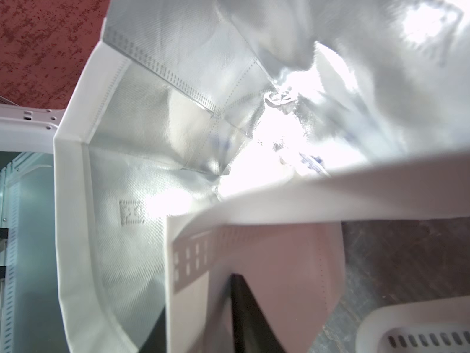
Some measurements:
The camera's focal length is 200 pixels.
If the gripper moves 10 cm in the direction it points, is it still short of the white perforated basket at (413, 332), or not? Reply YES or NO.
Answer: NO
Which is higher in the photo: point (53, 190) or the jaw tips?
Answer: point (53, 190)
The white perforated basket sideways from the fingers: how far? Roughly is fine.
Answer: 23 cm to the right
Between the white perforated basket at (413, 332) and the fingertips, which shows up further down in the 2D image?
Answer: the white perforated basket at (413, 332)
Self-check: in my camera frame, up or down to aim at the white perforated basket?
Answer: down
